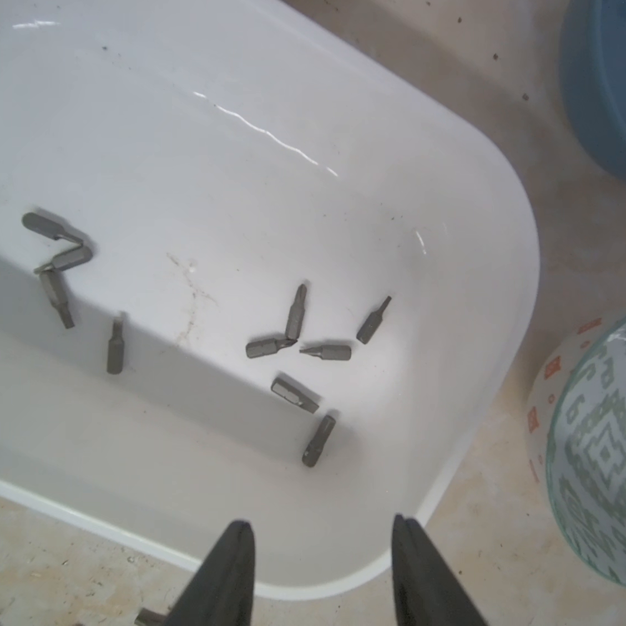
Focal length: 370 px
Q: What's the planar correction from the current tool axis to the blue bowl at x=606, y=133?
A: You'd move 4.1 inches right and 3.1 inches up.
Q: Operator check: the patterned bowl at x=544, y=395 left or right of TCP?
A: Should be right.
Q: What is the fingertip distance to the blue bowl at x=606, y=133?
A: I estimate 6.5 inches.
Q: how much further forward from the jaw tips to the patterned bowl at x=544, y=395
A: Approx. 2.5 inches.
